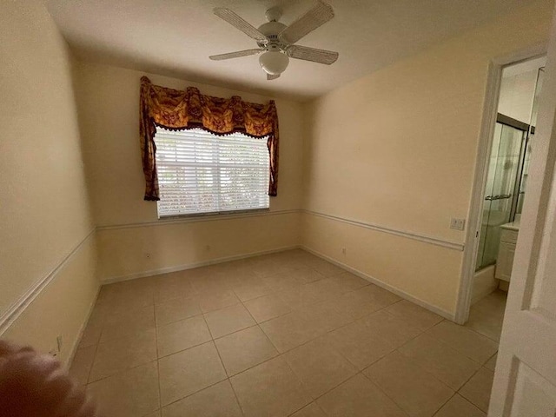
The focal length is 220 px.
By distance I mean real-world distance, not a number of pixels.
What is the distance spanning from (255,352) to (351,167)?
2.42 metres

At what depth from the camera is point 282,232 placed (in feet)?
13.1

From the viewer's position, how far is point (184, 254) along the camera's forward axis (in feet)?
10.5

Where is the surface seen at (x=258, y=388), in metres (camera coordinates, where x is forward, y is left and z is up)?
(1.43, 0.12, -1.15)

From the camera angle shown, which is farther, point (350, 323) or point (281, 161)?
point (281, 161)

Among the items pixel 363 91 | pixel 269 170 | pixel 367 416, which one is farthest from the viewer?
pixel 269 170

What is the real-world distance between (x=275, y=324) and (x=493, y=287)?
2684 mm

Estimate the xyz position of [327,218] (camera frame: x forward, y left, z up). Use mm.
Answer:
(3537, -773, -157)

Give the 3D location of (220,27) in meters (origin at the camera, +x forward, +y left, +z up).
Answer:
(1.82, 0.47, 1.47)

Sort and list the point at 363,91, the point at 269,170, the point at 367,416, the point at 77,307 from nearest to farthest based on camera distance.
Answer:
the point at 367,416, the point at 77,307, the point at 363,91, the point at 269,170

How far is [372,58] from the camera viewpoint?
230cm

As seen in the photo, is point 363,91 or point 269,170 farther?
point 269,170

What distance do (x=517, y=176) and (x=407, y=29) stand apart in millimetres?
2245

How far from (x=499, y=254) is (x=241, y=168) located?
3.43 m

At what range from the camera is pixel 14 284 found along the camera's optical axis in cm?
106

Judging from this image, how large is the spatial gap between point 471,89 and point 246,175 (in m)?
2.71

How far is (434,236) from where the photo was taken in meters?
2.20

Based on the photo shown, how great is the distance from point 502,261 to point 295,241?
2.75 m

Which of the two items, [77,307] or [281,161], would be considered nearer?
[77,307]

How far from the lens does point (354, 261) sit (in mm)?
3082

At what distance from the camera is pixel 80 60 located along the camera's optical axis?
2.38 m

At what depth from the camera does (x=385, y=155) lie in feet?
8.49

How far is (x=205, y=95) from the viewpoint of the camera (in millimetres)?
2941
